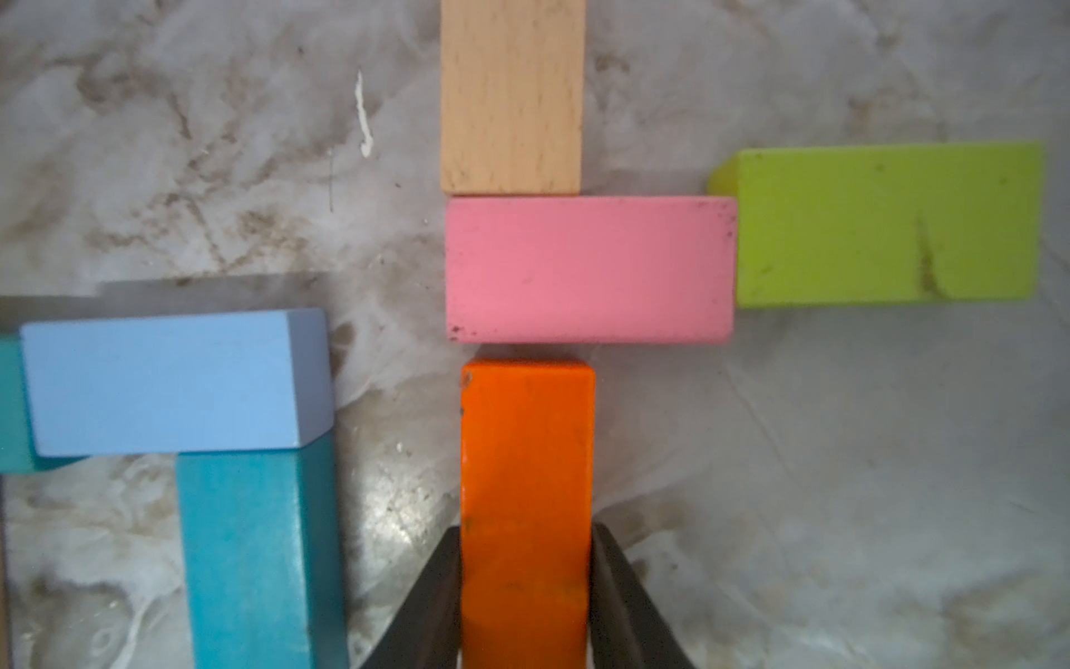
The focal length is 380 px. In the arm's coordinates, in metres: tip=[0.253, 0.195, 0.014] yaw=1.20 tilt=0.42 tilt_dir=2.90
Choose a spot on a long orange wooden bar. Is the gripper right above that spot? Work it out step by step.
Long orange wooden bar: pixel (528, 452)
Going straight down, the gripper lands at: (529, 546)
Error right in the picture ≈ 0.000 m
Error up in the picture ≈ 0.028 m
Picture right, in the arm's axes = (cos(yaw), sin(yaw)) = (cos(1.20), sin(1.20)) = (0.362, 0.932)
Picture up, in the arm's axes = (-sin(yaw), cos(yaw)) = (-0.932, 0.362)
Move = error right × picture right + error up × picture up = 0.000 × (0.362, 0.932) + 0.028 × (-0.932, 0.362) = (-0.026, 0.010) m
New position = tip + move = (0.253, 0.195) + (-0.026, 0.010) = (0.227, 0.205) m
Distance to move = √((-0.026)² + 0.010²) = 0.028 m
Lined up (within 0.02 m)? 0.028 ≥ 0.02, so no
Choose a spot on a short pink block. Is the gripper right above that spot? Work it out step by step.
Short pink block: pixel (592, 268)
Going straight down, the gripper lands at: (529, 546)
Error right in the picture ≈ 0.013 m
Error up in the picture ≈ 0.064 m
Picture right, in the arm's axes = (cos(yaw), sin(yaw)) = (cos(1.20), sin(1.20)) = (0.362, 0.932)
Picture up, in the arm's axes = (-sin(yaw), cos(yaw)) = (-0.932, 0.362)
Move = error right × picture right + error up × picture up = 0.013 × (0.362, 0.932) + 0.064 × (-0.932, 0.362) = (-0.055, 0.035) m
New position = tip + move = (0.253, 0.195) + (-0.055, 0.035) = (0.198, 0.230) m
Distance to move = √((-0.055)² + 0.035²) = 0.065 m
Lined up (within 0.02 m)? 0.065 ≥ 0.02, so no
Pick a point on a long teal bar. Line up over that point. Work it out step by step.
Long teal bar: pixel (260, 556)
Going straight down, the gripper lands at: (529, 546)
Error right in the picture ≈ -0.060 m
Error up in the picture ≈ 0.003 m
Picture right, in the arm's axes = (cos(yaw), sin(yaw)) = (cos(1.20), sin(1.20)) = (0.362, 0.932)
Picture up, in the arm's axes = (-sin(yaw), cos(yaw)) = (-0.932, 0.362)
Move = error right × picture right + error up × picture up = -0.060 × (0.362, 0.932) + 0.003 × (-0.932, 0.362) = (-0.025, -0.055) m
New position = tip + move = (0.253, 0.195) + (-0.025, -0.055) = (0.228, 0.140) m
Distance to move = √((-0.025)² + (-0.055)²) = 0.060 m
Lined up already (within 0.02 m)? 0.060 ≥ 0.02, so no
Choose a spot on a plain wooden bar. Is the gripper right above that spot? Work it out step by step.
Plain wooden bar: pixel (514, 98)
Going straight down, the gripper lands at: (529, 546)
Error right in the picture ≈ -0.004 m
Error up in the picture ≈ 0.096 m
Picture right, in the arm's axes = (cos(yaw), sin(yaw)) = (cos(1.20), sin(1.20)) = (0.362, 0.932)
Picture up, in the arm's axes = (-sin(yaw), cos(yaw)) = (-0.932, 0.362)
Move = error right × picture right + error up × picture up = -0.004 × (0.362, 0.932) + 0.096 × (-0.932, 0.362) = (-0.091, 0.031) m
New position = tip + move = (0.253, 0.195) + (-0.091, 0.031) = (0.162, 0.226) m
Distance to move = √((-0.091)² + 0.031²) = 0.096 m
Lined up (within 0.02 m)? 0.096 ≥ 0.02, so no
